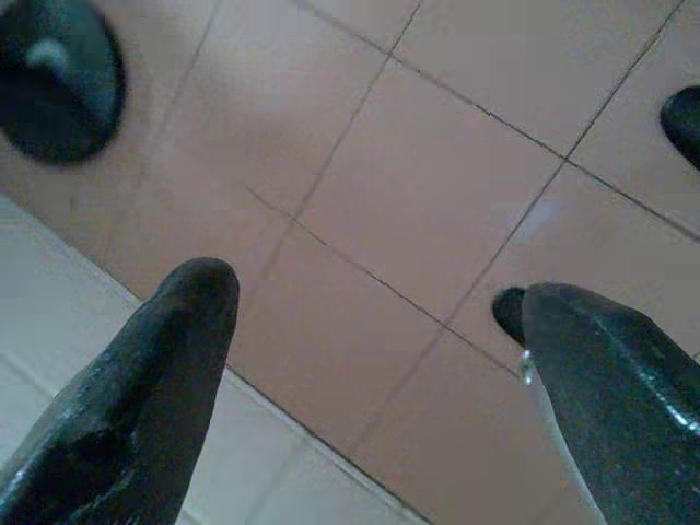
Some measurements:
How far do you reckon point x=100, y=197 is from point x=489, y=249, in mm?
Roughly 715 mm in a straight line.

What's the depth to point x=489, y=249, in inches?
The depth is 24.5 in.

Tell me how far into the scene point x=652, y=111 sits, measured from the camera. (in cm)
54.7 cm or so.

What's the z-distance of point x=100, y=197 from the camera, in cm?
The camera is 84.1 cm from point x=100, y=197.

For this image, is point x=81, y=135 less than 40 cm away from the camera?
nope

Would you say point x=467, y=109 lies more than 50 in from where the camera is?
nope

